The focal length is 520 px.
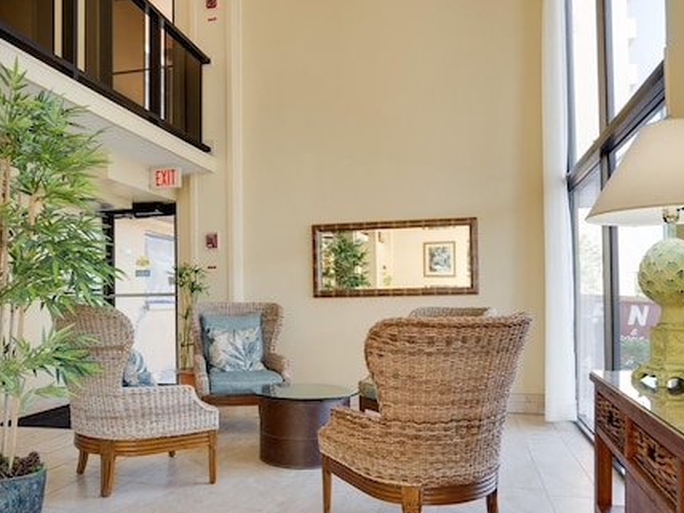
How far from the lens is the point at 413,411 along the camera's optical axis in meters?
2.16

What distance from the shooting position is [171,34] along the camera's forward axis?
524 centimetres

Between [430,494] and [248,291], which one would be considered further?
[248,291]

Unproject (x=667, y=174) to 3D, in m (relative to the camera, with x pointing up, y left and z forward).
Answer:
(0.22, -0.88, 1.46)

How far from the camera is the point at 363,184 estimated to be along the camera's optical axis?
215 inches

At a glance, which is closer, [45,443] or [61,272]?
[61,272]

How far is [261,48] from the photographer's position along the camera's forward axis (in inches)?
230

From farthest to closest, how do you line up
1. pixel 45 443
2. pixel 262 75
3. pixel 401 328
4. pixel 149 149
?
1. pixel 262 75
2. pixel 149 149
3. pixel 45 443
4. pixel 401 328

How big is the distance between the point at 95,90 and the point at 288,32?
2.44 m

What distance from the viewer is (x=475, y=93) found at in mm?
5246

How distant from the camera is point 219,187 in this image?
5781mm

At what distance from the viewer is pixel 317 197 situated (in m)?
5.56

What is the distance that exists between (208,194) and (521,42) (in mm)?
3509

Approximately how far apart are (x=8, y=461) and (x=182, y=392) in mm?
925

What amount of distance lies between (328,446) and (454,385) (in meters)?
0.75

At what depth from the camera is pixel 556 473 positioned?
10.6ft

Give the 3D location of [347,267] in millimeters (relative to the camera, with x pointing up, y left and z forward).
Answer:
(-123, -55, 5419)

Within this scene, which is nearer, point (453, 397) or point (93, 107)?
point (453, 397)

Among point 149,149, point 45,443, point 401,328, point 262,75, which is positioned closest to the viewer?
point 401,328

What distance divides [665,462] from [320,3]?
5.60 meters

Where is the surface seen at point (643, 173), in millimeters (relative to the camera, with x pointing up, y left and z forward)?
(230, -844, 1507)

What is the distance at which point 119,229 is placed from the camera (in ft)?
20.1

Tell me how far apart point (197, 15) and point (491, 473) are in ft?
18.6
